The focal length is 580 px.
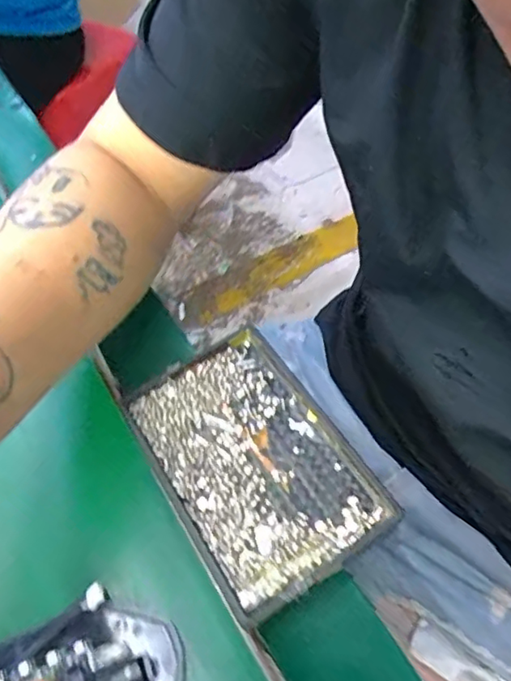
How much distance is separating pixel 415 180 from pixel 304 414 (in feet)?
0.445

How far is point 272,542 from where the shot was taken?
10.91 inches

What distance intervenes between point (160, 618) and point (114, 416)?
5.16 inches

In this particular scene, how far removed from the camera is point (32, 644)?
0.265 meters

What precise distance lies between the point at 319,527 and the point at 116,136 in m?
0.237

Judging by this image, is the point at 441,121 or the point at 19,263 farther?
the point at 19,263

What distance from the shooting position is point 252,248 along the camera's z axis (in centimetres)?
150.9

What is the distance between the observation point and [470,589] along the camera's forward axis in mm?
404

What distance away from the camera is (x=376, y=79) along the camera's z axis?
9.19 inches

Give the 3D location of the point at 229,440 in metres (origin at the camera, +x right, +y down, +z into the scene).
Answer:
(-0.014, 0.053, 0.310)

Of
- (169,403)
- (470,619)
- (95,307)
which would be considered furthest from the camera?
(470,619)

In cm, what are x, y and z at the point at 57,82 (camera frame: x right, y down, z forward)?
(-37.0, -48.2, 107.4)

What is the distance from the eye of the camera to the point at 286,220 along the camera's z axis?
1568 millimetres

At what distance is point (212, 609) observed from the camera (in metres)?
0.282

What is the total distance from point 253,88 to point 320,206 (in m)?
1.328

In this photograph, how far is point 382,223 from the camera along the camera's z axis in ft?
0.934

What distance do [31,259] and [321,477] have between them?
0.176 m

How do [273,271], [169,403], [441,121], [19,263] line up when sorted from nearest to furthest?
[441,121], [19,263], [169,403], [273,271]

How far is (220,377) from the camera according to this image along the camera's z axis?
12.97 inches

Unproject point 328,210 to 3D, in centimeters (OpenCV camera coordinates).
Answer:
(20.3, -36.3, 159.5)

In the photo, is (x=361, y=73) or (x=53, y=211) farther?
(x=53, y=211)

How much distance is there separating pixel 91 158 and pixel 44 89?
867 millimetres

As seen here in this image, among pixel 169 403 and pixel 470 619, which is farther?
pixel 470 619
